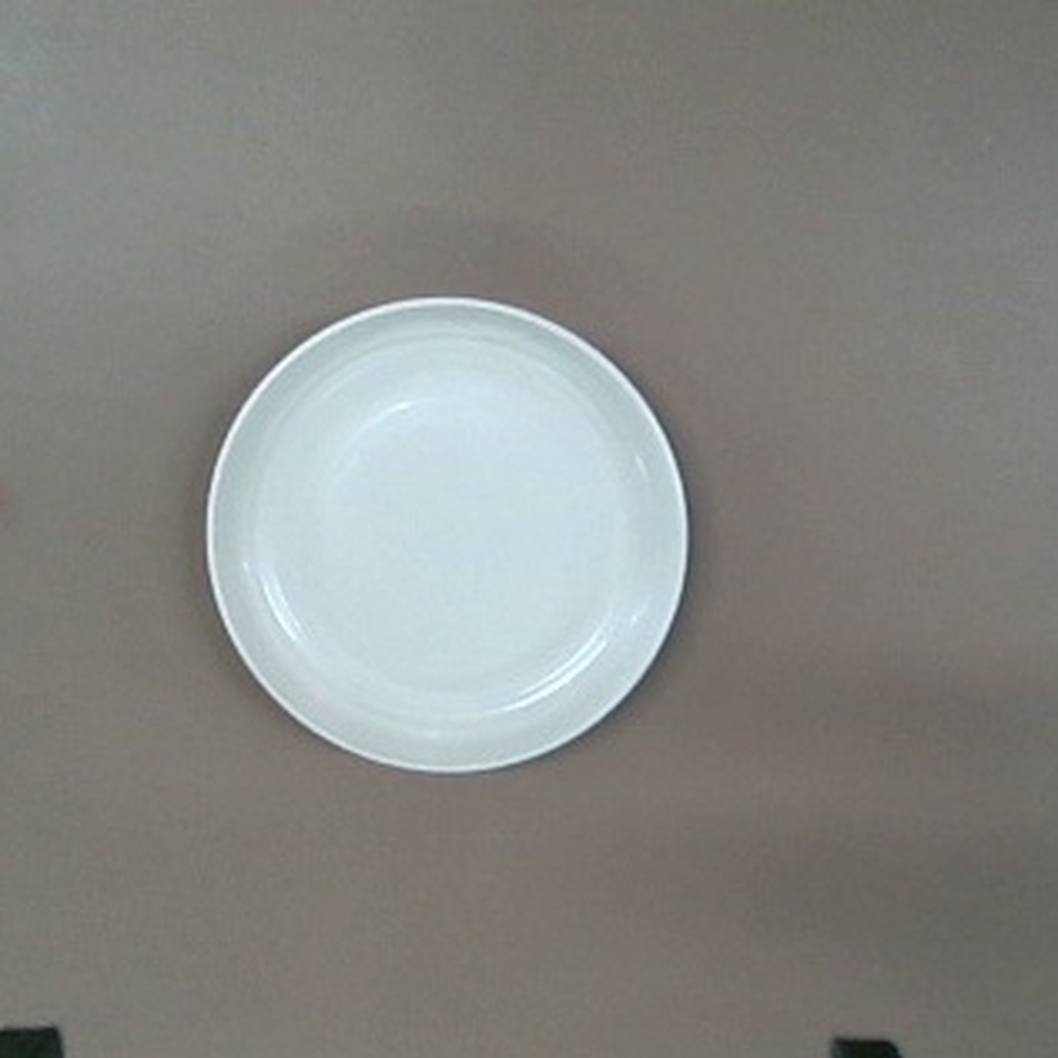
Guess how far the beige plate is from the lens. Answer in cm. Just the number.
55.6
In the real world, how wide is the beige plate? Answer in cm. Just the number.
19.9
